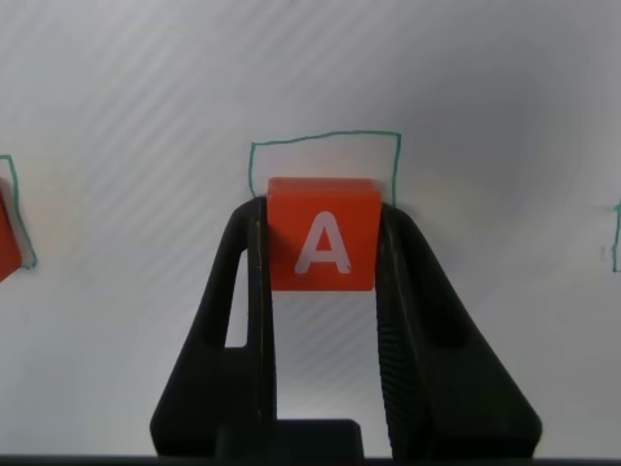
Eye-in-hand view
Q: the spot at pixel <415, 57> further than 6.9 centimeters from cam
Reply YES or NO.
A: YES.
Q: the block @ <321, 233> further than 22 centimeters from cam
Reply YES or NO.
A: NO.
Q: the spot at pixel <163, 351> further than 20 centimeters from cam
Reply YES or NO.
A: NO.
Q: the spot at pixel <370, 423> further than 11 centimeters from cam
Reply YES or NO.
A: YES.
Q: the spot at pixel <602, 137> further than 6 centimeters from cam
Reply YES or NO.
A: YES.
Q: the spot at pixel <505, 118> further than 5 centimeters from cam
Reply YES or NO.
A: YES.
